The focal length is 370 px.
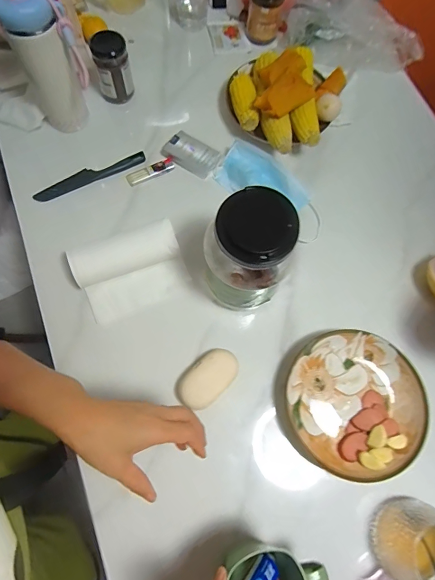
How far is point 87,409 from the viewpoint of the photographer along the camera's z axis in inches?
13.30

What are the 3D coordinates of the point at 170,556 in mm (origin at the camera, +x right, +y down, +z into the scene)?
(-60, 341, 467)

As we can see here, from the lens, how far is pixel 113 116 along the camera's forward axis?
26.32 inches

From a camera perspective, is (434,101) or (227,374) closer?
(227,374)

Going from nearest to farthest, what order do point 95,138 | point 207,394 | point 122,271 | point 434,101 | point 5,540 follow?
point 5,540 < point 207,394 < point 122,271 < point 95,138 < point 434,101

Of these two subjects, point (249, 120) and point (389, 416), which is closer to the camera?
point (389, 416)

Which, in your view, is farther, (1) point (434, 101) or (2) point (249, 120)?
(1) point (434, 101)

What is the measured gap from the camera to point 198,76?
28.44 inches

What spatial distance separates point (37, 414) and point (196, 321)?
27.8cm

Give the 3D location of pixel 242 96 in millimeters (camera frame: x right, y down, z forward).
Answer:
(44, -335, 633)

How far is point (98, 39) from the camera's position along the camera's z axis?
0.604m

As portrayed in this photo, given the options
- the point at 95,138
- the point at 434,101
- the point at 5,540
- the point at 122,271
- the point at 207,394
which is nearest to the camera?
the point at 5,540

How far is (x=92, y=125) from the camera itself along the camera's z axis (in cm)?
65.0

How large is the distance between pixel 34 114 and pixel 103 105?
119mm

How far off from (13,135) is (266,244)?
1.765ft

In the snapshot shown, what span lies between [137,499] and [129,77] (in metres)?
0.672

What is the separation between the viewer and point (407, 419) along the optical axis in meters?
0.519

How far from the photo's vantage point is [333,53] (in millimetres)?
721

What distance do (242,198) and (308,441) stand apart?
0.337 metres

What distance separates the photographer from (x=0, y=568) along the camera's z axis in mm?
273

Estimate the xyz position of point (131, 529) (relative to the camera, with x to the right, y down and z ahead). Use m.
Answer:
(-0.112, 0.310, 0.473)

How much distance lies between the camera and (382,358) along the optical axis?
543 millimetres

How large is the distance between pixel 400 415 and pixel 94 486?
1.418 ft
